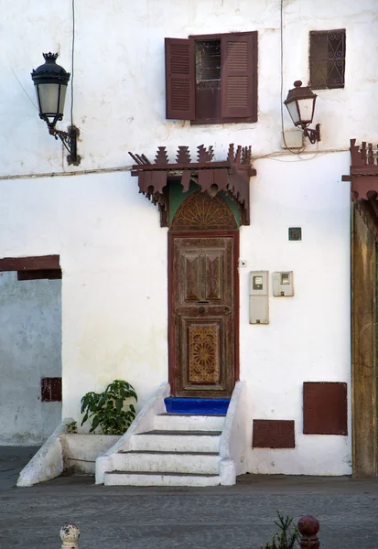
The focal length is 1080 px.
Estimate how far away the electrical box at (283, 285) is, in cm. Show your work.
Opposite edges: (283, 271), (283, 297)
Physical span: about 30.9 cm
Span in pixels = 297 - 271 = 26 px
Distance from the camera = focal length * physical span / span in pixels = 1080 * 30.9 / 26 = 1283.5 cm
